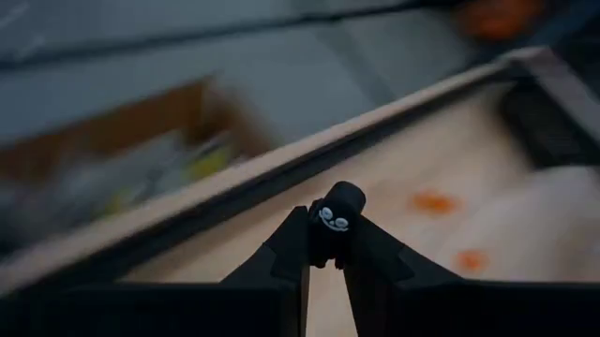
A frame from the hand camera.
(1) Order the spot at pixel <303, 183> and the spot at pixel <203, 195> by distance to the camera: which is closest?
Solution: Closer: the spot at pixel <203, 195>
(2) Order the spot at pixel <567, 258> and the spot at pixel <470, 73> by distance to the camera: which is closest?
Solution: Closer: the spot at pixel <567, 258>
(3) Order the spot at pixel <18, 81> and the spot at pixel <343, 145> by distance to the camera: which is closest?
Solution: Closer: the spot at pixel <343, 145>
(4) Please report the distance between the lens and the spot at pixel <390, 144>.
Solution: Around 36.8 cm.
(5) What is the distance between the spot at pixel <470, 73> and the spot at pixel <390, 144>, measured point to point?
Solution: Roughly 25.7 cm.
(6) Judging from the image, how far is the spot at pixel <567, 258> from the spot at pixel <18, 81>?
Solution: Estimated: 152.8 cm.
